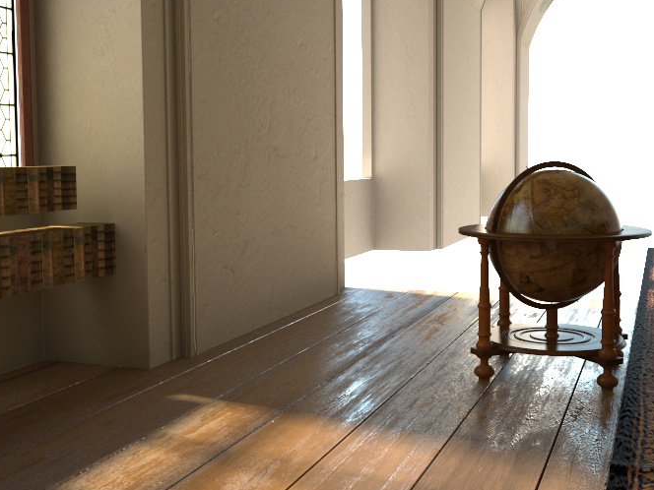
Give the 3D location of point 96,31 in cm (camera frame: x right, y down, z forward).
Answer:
(-162, -150, 610)

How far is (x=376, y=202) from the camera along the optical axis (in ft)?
45.1

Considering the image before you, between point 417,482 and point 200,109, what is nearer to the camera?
point 417,482

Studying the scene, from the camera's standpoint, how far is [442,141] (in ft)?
45.1

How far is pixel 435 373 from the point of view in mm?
6007

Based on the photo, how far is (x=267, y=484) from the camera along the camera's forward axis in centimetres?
401

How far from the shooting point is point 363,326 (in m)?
7.66

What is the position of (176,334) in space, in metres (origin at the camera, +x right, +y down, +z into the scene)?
(-1.12, 0.66, 6.53)

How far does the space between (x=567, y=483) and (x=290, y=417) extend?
1.67 m

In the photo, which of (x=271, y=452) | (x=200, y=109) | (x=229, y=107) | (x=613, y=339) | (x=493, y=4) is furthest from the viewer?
(x=493, y=4)

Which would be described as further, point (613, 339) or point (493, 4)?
point (493, 4)

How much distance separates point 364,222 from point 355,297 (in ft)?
14.1

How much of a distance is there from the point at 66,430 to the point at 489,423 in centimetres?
232

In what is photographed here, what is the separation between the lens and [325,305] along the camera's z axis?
8.74m

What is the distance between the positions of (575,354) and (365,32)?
8.90 m

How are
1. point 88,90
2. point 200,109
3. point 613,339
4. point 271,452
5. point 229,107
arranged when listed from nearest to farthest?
1. point 271,452
2. point 613,339
3. point 88,90
4. point 200,109
5. point 229,107

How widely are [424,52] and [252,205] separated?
6675 millimetres

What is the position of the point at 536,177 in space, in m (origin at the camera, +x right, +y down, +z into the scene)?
(1.39, -0.45, 5.77)

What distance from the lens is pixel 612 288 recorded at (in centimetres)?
546

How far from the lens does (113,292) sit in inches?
246

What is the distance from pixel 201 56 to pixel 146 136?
2.91ft

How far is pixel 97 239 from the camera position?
19.7ft

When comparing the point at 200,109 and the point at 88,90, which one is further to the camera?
the point at 200,109
